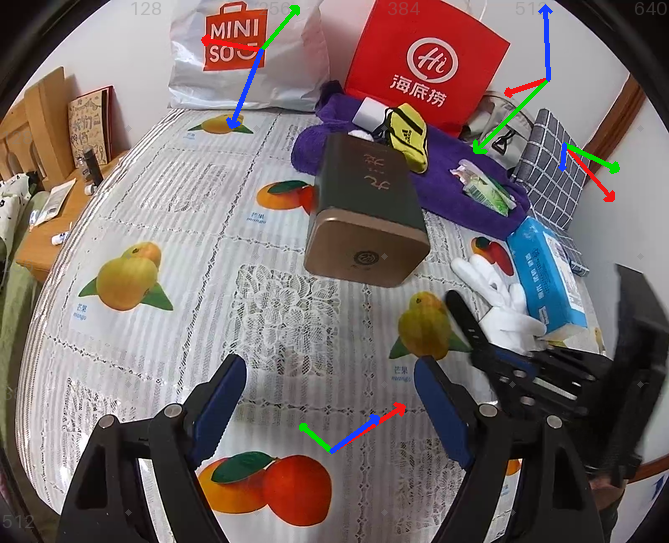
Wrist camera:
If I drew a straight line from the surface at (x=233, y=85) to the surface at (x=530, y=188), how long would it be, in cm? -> 54.4
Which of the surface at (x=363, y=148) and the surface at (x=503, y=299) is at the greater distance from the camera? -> surface at (x=503, y=299)
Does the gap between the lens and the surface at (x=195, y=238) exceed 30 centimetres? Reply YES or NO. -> NO
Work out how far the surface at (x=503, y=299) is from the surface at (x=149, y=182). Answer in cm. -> 39.6
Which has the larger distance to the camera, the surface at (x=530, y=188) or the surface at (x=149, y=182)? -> surface at (x=530, y=188)
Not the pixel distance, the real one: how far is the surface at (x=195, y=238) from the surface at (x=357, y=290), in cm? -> 14.0
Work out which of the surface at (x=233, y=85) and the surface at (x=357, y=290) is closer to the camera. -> surface at (x=357, y=290)
